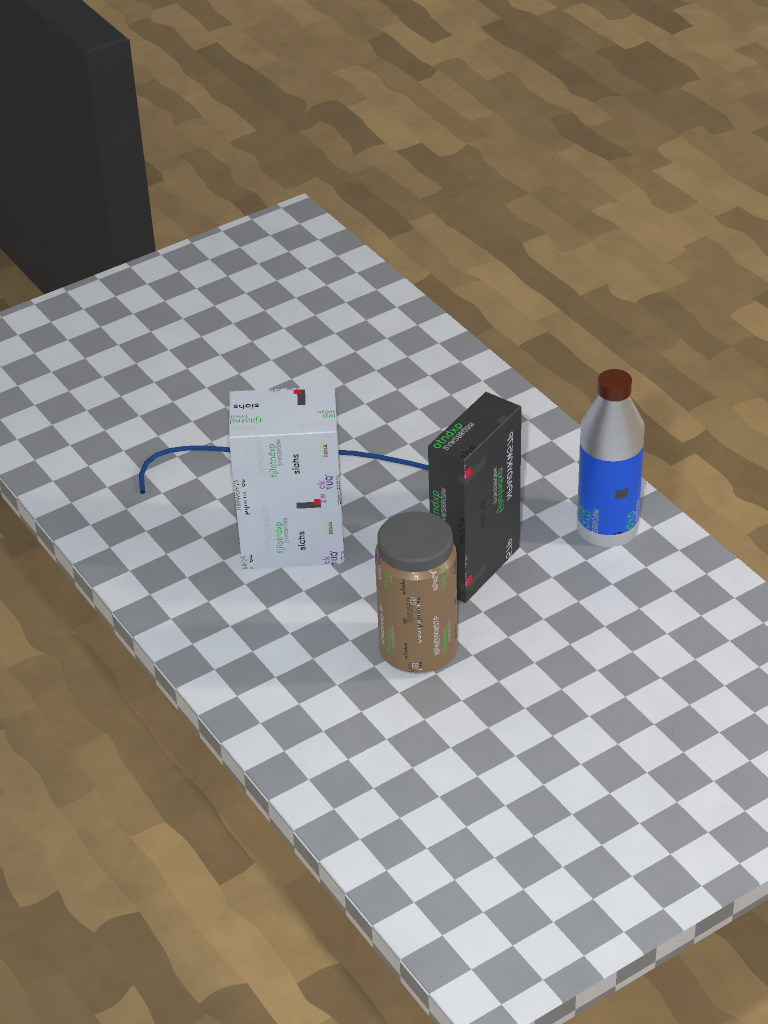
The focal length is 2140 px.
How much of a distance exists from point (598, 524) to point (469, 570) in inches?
5.48

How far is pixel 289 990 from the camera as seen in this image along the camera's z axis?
7.849 ft

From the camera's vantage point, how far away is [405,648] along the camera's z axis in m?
1.850

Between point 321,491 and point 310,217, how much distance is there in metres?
0.582

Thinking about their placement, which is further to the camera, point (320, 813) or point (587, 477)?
point (587, 477)

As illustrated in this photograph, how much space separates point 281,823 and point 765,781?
401 millimetres

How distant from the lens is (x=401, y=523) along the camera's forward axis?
181.8cm

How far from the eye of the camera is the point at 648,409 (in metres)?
3.137

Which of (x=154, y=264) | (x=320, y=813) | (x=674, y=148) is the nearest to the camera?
(x=320, y=813)

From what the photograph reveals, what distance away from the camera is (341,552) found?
6.473 feet

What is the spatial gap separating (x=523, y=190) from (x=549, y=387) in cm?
53.0

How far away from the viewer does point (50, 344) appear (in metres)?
2.250

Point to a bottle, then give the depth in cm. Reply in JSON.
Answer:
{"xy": [610, 464], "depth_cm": 192.2}

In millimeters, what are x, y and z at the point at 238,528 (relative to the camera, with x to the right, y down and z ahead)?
(-132, 15, 1948)

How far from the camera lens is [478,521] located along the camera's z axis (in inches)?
74.61

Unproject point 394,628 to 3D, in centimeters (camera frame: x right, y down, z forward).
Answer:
(0.9, 10.0, 184.0)

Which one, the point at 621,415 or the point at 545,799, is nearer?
the point at 545,799

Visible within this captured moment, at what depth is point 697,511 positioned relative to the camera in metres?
2.967
